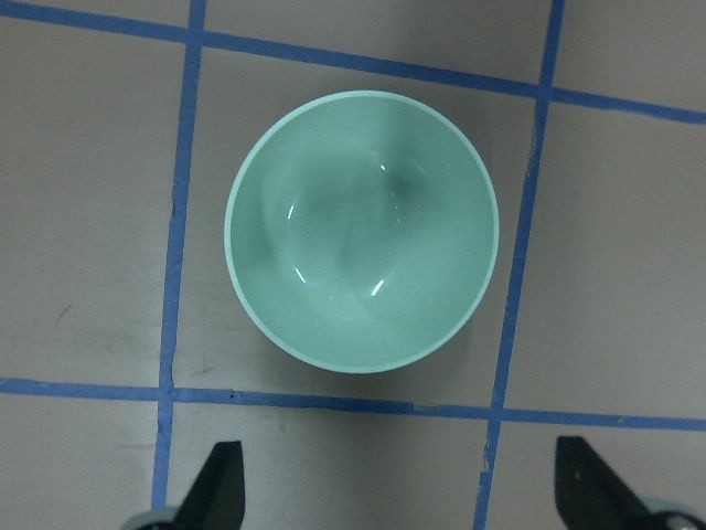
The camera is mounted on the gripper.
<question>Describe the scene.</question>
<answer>A round, pale green bowl sits on a flat grey-beige surface, seen from above. Blue lines cross the surface in a grid, and the bowl lies inside one of its cells. Two dark gripper fingers are visible at the bottom edge of the photo.</answer>
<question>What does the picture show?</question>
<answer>It shows an overhead view of a pale green bowl on a surface marked with blue lines, with dark gripper fingers at the bottom edge.</answer>
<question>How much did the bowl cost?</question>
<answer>I can't tell its price from the photo.</answer>
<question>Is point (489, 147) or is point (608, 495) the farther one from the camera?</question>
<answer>point (489, 147)</answer>
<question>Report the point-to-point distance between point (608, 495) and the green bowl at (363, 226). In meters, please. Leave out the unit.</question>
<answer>0.250</answer>
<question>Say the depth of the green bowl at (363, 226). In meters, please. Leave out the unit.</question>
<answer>0.346</answer>
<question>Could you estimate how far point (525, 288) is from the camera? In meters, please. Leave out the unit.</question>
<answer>0.379</answer>
